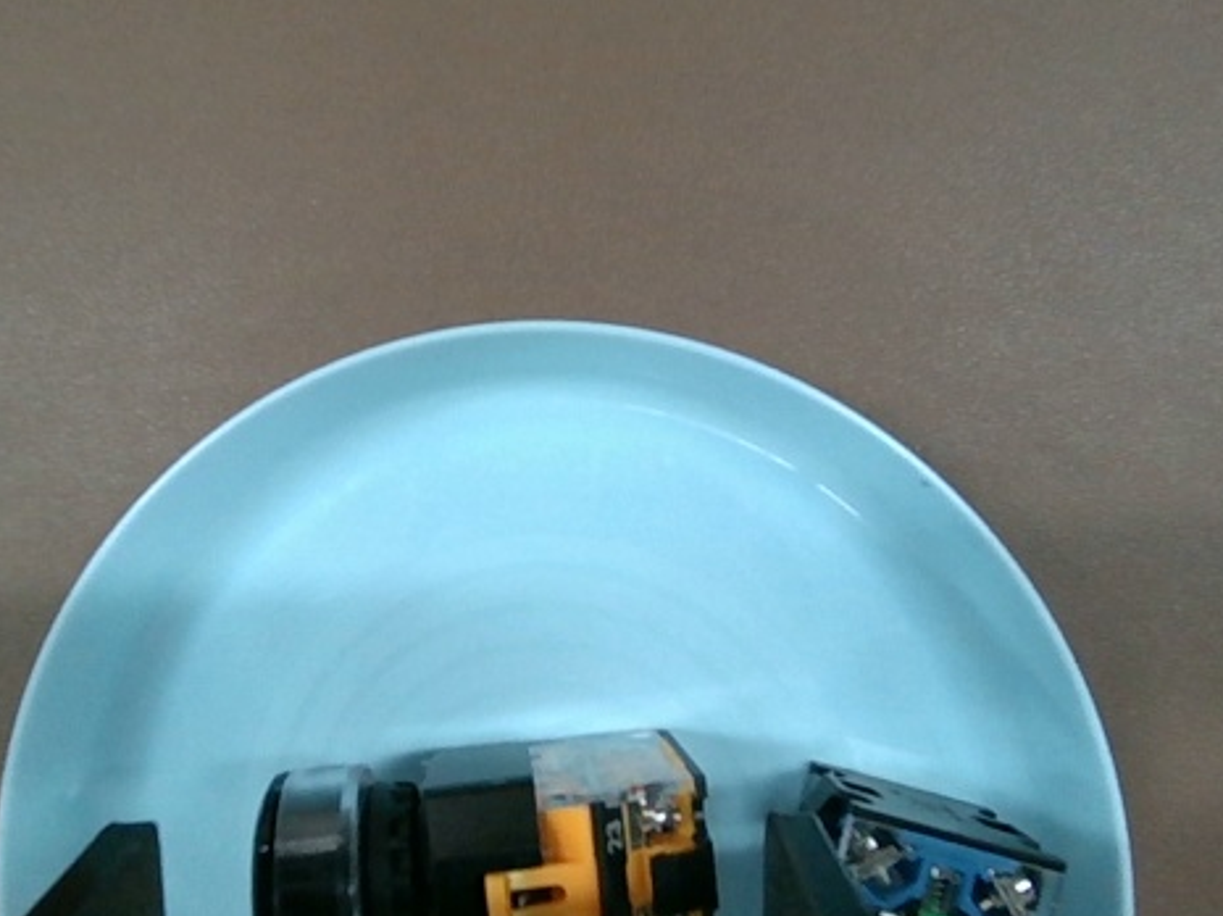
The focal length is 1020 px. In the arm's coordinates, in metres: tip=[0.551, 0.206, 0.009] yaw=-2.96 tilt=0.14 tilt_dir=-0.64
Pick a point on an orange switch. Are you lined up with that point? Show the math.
Orange switch: pixel (501, 869)
Spot straight below the gripper: (470, 839)
Error right in the picture: about 0.008 m
Error up in the picture: about 0.003 m
Picture right, in the arm's axes = (cos(yaw), sin(yaw)) = (cos(-2.96), sin(-2.96)) = (-0.984, -0.181)
Picture up, in the arm's axes = (-sin(yaw), cos(yaw)) = (0.181, -0.984)
Move = error right * picture right + error up * picture up = 0.008 * (-0.984, -0.181) + 0.003 * (0.181, -0.984) = (-0.007, -0.004) m
Target = tip + move = (0.551, 0.206) + (-0.007, -0.004) = (0.544, 0.202) m
Length of the move = sqrt((-0.007)^2 + (-0.004)^2) = 0.008 m
Lined up (within 0.02 m)? 0.008 < 0.02, so yes
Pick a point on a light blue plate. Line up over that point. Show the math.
Light blue plate: pixel (553, 496)
Spot straight below the gripper: (470, 839)
Error right in the picture: about 0.013 m
Error up in the picture: about 0.056 m
Picture right, in the arm's axes = (cos(yaw), sin(yaw)) = (cos(-2.96), sin(-2.96)) = (-0.984, -0.181)
Picture up, in the arm's axes = (-sin(yaw), cos(yaw)) = (0.181, -0.984)
Move = error right * picture right + error up * picture up = 0.013 * (-0.984, -0.181) + 0.056 * (0.181, -0.984) = (-0.003, -0.057) m
Target = tip + move = (0.551, 0.206) + (-0.003, -0.057) = (0.548, 0.149) m
Length of the move = sqrt((-0.003)^2 + (-0.057)^2) = 0.057 m
Lined up before moving (within 0.02 m)? 0.057 >= 0.02, so no
